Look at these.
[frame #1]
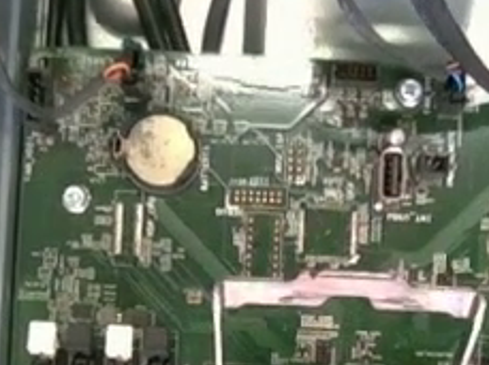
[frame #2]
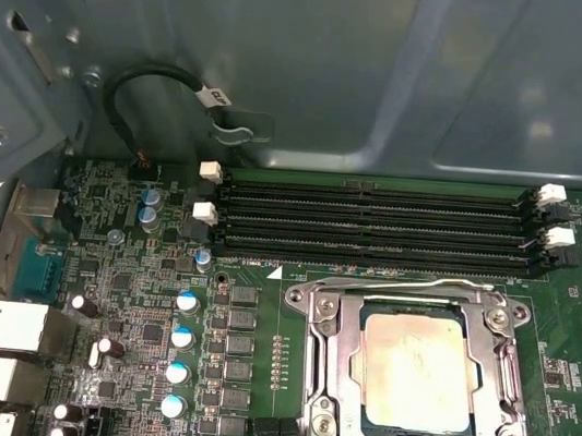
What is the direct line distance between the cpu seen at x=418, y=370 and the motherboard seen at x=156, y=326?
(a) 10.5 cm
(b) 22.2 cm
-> (a) 10.5 cm
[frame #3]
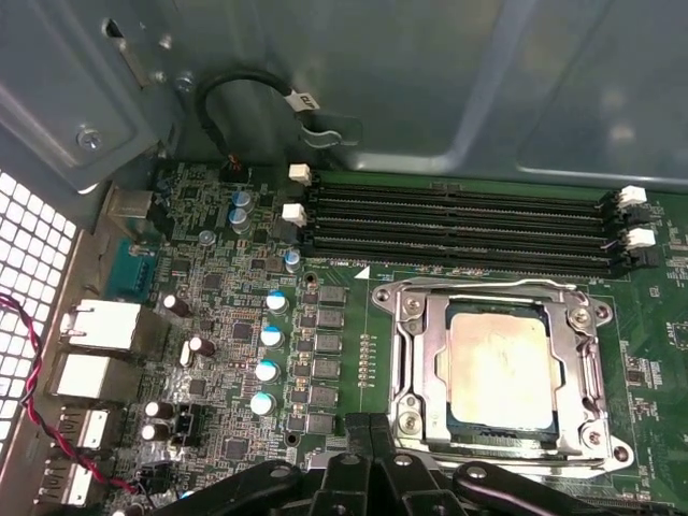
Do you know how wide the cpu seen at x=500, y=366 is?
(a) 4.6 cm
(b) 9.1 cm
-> (a) 4.6 cm
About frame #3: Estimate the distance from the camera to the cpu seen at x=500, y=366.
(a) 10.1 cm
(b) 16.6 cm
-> (b) 16.6 cm
